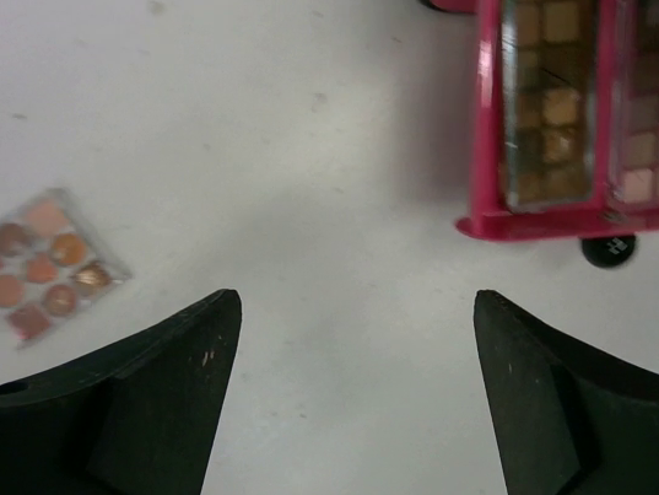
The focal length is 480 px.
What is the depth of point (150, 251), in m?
0.283
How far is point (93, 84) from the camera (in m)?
0.269
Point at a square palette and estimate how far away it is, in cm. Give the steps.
Pixel: (44, 268)
Opposite edges: (6, 215), (72, 316)
Span in the image = sqrt((72 - 6)^2 + (316 - 215)^2) = 121 px
Real span: about 6.7 cm
Distance from the camera = focal length * real span / span in the image = 480 * 6.7 / 121 = 26.6 cm
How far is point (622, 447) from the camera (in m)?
0.059
